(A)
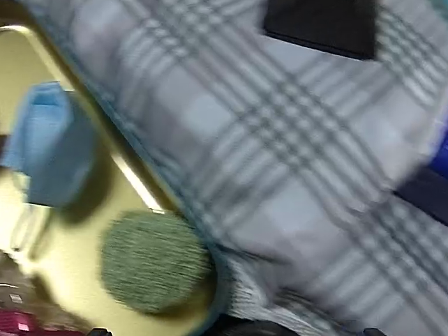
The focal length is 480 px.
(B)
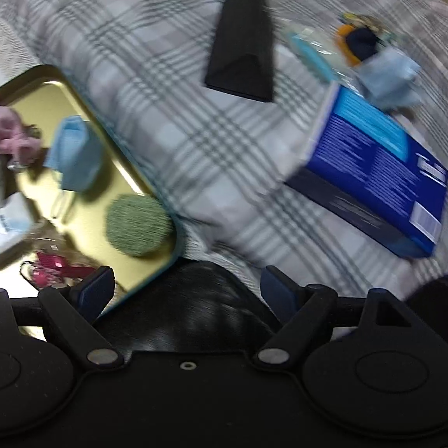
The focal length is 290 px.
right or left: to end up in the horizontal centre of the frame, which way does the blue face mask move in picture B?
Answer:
Right
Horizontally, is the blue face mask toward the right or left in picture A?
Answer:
Left
